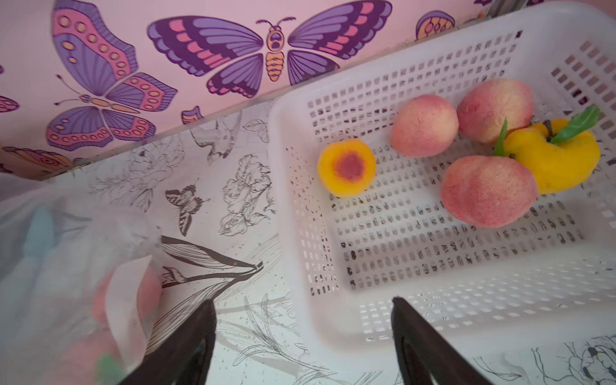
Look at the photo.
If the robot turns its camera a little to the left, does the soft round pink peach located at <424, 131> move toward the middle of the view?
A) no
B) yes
A)
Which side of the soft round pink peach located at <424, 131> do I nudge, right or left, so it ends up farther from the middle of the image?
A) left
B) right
A)
